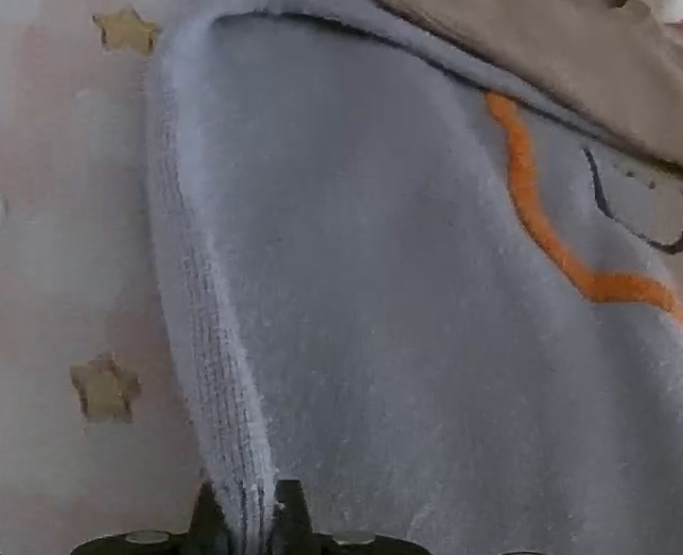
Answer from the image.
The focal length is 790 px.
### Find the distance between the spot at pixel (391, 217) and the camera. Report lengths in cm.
Estimated at 23.3 centimeters.

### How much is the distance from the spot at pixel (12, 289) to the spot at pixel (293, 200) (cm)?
The distance is about 8.2 centimeters.

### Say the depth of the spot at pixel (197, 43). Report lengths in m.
That's 0.255 meters.

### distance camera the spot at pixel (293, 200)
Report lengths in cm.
Looks like 22.3 centimeters.

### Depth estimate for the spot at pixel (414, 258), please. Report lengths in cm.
I'd say 22.5 centimeters.

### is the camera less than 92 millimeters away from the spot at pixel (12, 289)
no

